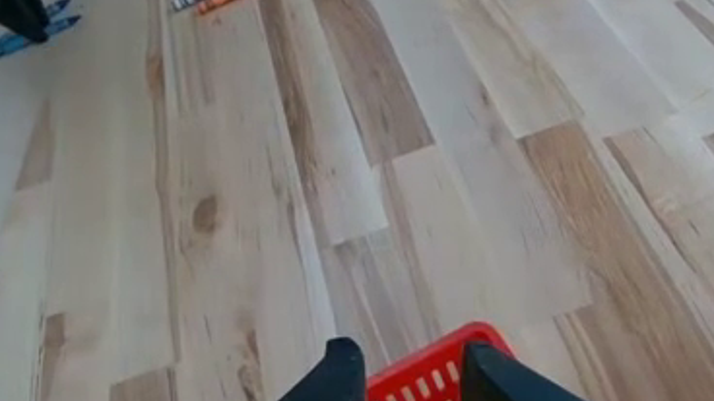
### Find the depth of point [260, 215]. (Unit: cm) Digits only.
39.3

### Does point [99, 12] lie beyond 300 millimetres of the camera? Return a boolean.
true

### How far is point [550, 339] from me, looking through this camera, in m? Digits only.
0.295

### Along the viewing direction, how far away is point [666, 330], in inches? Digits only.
11.2

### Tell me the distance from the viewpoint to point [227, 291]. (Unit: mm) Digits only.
362

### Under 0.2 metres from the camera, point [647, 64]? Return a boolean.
false

